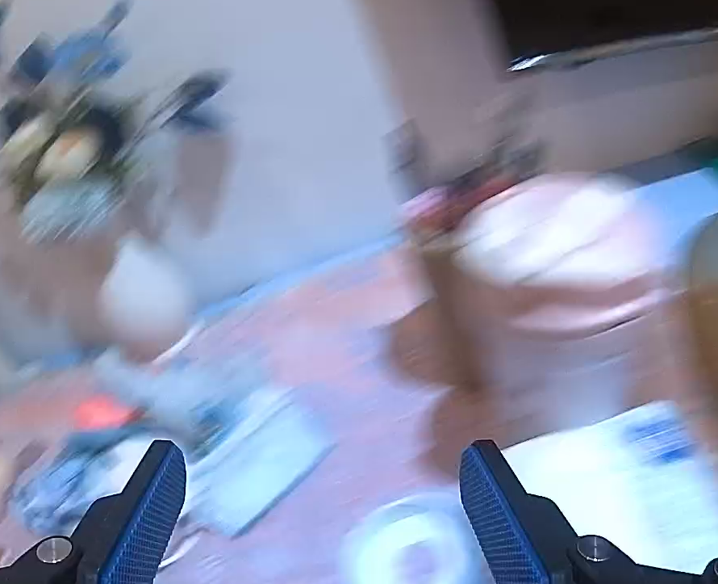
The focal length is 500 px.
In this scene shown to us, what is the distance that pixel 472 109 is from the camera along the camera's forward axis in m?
0.467

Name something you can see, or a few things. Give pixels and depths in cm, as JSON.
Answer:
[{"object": "white round plate", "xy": [402, 556], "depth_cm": 24.1}]

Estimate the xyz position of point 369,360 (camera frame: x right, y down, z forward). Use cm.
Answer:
(0.8, 5.2, 37.8)

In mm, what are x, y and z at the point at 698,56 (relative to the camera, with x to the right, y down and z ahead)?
(390, -270, 423)

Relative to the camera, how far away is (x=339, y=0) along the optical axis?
15.86 inches

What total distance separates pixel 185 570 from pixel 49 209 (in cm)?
32.3

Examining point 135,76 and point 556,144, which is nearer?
point 135,76

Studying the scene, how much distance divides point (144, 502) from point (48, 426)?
0.486 metres

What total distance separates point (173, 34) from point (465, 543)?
18.68 inches

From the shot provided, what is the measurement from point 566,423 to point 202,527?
0.242 metres

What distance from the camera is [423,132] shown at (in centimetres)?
48.0

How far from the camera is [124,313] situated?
449 mm

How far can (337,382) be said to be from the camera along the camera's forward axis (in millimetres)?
372

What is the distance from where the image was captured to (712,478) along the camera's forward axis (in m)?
0.158

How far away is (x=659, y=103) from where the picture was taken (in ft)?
1.502

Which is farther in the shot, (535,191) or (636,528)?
(535,191)

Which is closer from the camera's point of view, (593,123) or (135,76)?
(135,76)

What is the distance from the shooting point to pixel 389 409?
0.332m
